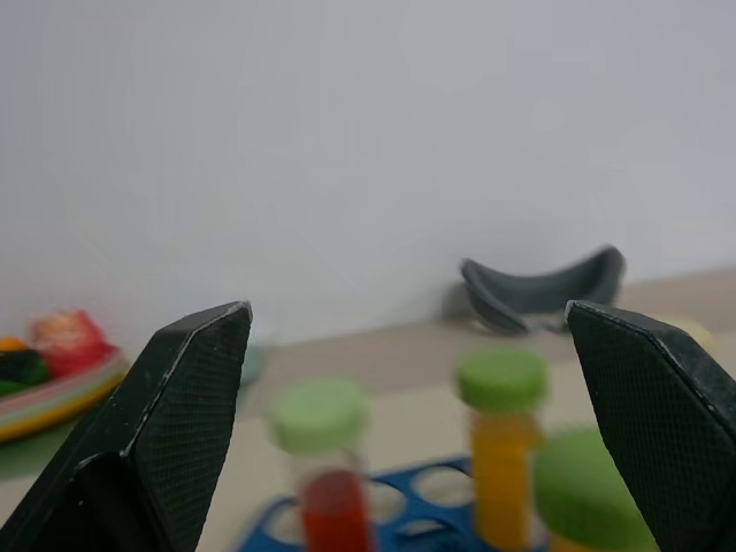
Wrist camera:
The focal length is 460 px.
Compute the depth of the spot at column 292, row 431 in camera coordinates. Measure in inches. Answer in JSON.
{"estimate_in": 6.7}
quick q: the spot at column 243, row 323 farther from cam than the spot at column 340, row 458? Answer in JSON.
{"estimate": false}
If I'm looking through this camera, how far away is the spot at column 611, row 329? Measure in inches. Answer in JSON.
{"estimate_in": 3.2}
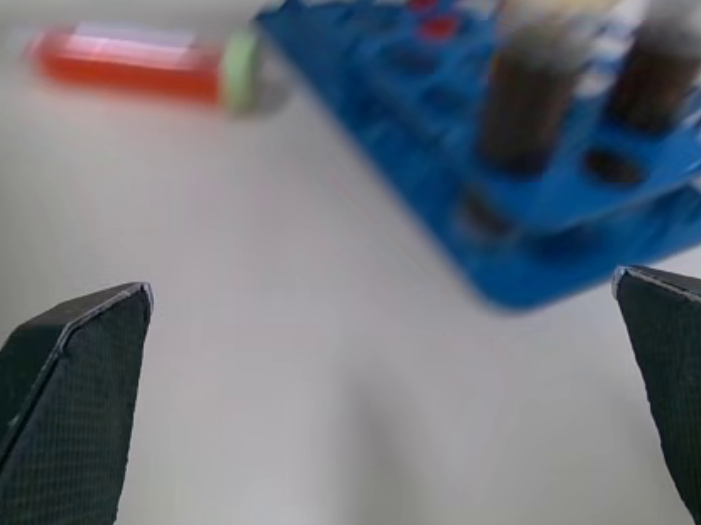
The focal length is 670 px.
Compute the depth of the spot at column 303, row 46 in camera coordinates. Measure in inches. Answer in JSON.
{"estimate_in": 14.0}
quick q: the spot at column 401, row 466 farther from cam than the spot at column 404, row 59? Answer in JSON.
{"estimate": false}
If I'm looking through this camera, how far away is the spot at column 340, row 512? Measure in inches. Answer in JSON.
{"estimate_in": 7.2}
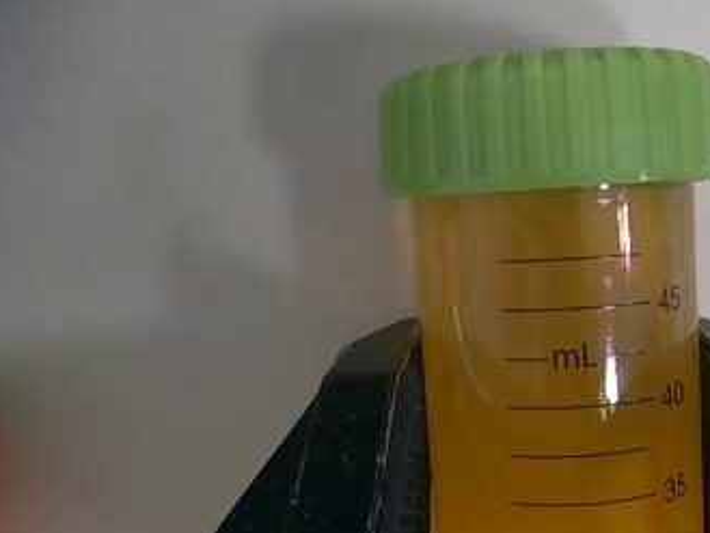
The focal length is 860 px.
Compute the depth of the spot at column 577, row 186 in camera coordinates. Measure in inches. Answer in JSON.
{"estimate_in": 3.1}
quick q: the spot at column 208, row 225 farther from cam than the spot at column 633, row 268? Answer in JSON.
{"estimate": true}
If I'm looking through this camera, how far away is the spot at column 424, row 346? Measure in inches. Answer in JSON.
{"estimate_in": 3.7}
